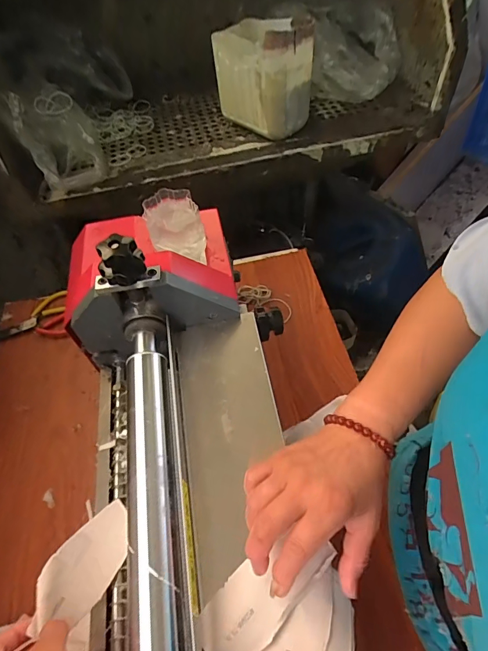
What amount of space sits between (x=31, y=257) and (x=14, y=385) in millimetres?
687

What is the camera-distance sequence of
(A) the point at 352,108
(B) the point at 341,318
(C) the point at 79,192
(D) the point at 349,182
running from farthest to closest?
1. (B) the point at 341,318
2. (D) the point at 349,182
3. (A) the point at 352,108
4. (C) the point at 79,192

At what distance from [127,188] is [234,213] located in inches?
16.00

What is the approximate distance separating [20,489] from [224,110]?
0.874 meters

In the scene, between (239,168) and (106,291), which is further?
(239,168)

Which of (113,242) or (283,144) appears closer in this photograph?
(113,242)

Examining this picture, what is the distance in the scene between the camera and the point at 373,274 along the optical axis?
3.884 ft

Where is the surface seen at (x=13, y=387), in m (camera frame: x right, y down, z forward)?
(-0.393, 0.106, 0.680)

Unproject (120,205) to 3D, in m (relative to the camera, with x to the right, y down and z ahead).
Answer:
(-0.272, -0.264, 0.881)

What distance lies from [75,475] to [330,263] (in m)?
0.928

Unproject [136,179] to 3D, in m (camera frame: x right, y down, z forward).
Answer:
(-0.231, -0.312, 0.857)

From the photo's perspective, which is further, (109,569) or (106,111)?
(106,111)

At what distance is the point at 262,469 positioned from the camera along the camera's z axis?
1.126 feet

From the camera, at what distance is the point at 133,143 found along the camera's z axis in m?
0.949

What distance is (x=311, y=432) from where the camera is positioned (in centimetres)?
54.1

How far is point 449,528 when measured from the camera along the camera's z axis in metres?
0.285

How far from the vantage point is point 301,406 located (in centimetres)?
62.5

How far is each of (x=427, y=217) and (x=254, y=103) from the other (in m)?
0.988

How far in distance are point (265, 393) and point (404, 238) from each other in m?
0.916

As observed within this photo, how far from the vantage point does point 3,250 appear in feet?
3.511

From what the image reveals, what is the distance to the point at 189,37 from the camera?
108.4cm

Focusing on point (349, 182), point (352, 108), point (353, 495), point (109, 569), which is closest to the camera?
point (353, 495)

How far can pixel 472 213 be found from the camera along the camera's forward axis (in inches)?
60.45
